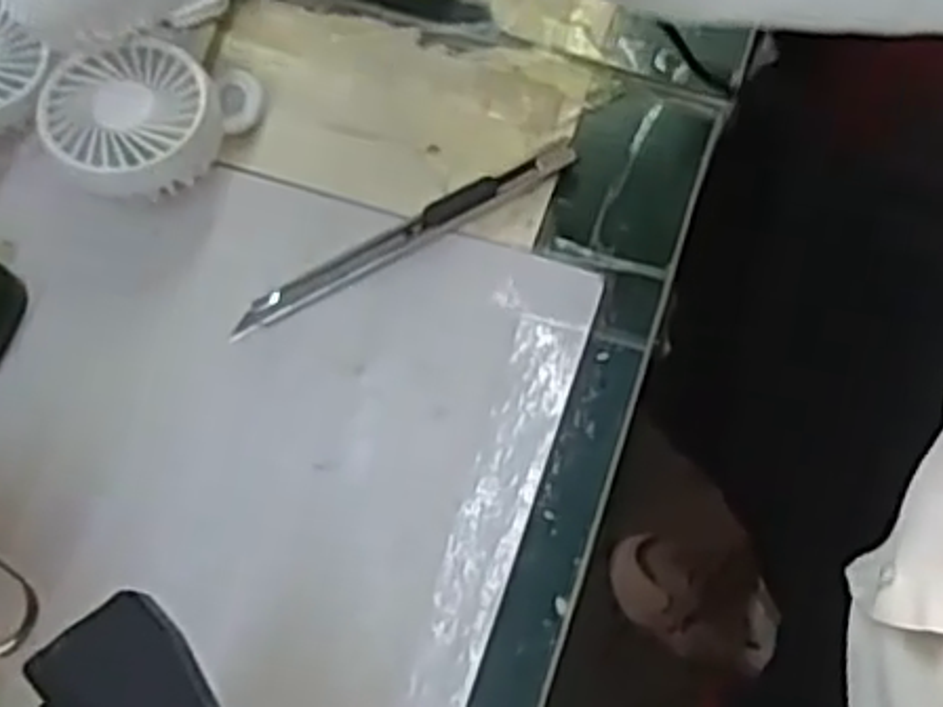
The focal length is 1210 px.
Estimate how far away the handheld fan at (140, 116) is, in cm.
42.4
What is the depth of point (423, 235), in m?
0.425
